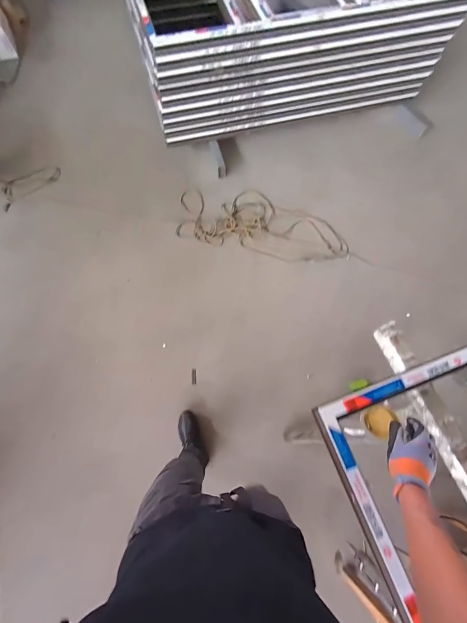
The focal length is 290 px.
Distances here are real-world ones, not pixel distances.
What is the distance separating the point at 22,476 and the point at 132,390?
2.106ft

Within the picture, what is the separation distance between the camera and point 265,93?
1.865m

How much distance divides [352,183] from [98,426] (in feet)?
7.876

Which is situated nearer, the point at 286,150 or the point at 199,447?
the point at 199,447

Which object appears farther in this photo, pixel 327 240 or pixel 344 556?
pixel 327 240

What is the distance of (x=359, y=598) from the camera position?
1.160 meters

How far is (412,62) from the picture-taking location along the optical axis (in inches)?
77.49

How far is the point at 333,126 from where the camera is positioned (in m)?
2.215

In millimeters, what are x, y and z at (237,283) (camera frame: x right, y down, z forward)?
(25, -166, 1677)

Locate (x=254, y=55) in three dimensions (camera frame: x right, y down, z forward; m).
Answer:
(0.120, -1.463, 1.631)

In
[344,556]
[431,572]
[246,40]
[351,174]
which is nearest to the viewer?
[431,572]

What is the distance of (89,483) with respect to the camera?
4.552 feet

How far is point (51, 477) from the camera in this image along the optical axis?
4.658ft

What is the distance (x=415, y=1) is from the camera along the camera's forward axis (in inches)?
65.08

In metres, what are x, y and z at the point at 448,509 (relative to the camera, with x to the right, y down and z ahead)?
(0.950, 0.872, 1.258)

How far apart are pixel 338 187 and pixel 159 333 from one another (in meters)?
1.723

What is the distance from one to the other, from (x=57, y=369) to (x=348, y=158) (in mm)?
2554

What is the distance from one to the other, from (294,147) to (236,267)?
1.171m

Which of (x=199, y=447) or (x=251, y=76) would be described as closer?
(x=199, y=447)

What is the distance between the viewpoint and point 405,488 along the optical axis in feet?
1.607

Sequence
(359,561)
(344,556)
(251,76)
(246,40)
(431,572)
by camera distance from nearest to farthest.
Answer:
(431,572) → (359,561) → (344,556) → (246,40) → (251,76)

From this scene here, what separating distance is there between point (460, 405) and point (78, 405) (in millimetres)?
2176

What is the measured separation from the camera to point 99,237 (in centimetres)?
193.6
